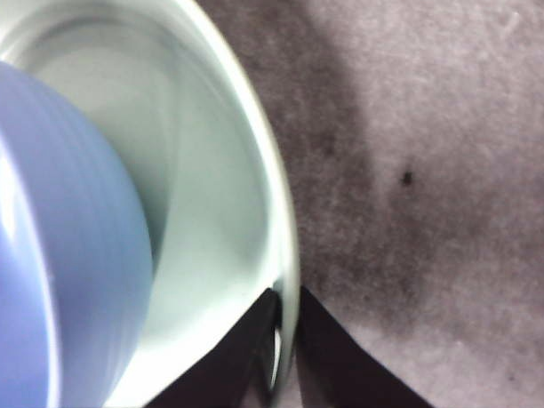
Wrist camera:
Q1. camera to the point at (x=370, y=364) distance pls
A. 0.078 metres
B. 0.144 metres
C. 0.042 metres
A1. A.

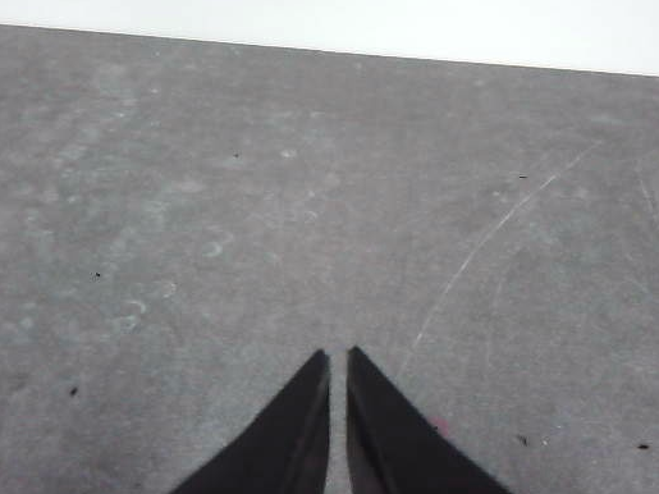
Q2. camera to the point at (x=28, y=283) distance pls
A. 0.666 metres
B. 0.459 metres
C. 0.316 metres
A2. C.

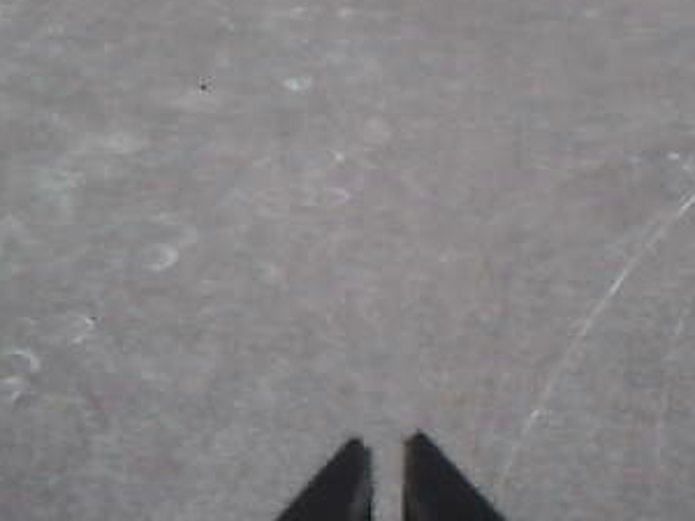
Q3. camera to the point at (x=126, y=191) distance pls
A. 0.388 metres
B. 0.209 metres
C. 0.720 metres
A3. A.

